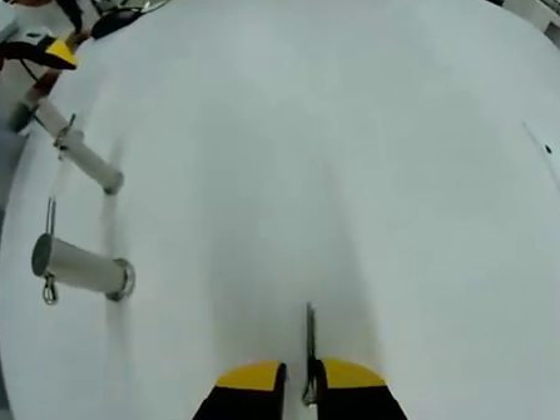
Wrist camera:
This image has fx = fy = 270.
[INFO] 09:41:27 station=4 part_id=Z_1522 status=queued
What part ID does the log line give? Z_1522
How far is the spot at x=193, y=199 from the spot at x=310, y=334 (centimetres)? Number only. 10.2
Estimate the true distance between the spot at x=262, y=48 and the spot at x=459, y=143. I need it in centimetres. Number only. 18.9
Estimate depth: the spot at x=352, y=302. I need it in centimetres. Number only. 12.4
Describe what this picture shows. A gripper with black and yellow fingers holds a thin metal pin over a white surface, with two grey cylindrical posts with metal pins through them on the left.
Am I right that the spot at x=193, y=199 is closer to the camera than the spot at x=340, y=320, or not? no
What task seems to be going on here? Handling metal pins with a gripper
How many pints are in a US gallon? 8 pints
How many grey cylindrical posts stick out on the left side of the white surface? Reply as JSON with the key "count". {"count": 2}
